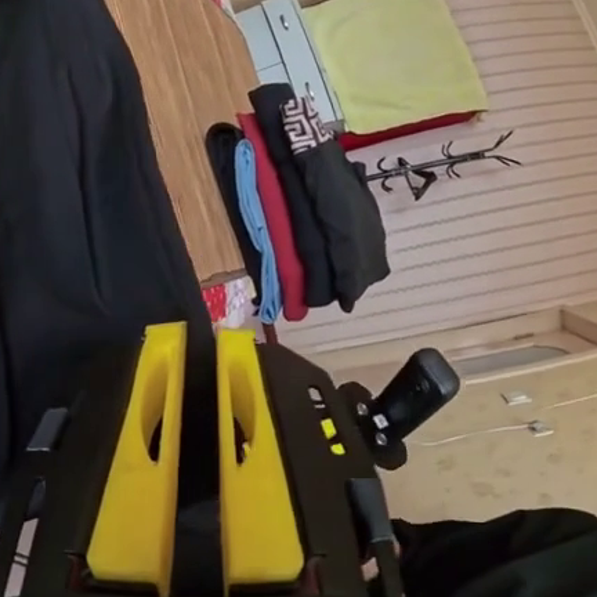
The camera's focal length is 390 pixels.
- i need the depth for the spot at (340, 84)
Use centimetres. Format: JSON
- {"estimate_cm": 222.6}
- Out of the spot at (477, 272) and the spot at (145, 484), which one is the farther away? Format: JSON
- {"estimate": "spot at (477, 272)"}
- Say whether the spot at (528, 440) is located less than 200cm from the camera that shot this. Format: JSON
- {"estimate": true}
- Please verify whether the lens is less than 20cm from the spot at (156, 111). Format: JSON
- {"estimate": false}
